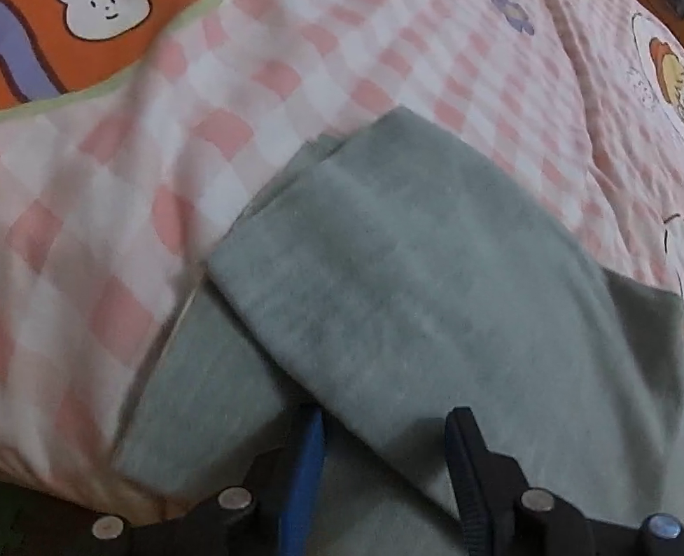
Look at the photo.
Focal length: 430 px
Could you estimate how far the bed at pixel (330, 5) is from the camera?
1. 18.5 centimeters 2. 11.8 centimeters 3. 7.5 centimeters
1.
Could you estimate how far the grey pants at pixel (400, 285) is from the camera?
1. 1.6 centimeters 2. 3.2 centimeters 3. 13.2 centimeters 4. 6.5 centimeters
3.
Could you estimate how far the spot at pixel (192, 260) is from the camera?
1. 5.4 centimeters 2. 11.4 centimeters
2.
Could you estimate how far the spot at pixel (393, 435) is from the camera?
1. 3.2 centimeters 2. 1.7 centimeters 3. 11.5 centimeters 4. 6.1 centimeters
3.
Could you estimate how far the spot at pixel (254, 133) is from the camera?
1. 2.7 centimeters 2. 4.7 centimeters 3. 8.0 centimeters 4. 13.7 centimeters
4.
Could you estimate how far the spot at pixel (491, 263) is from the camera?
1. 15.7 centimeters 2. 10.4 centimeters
1.
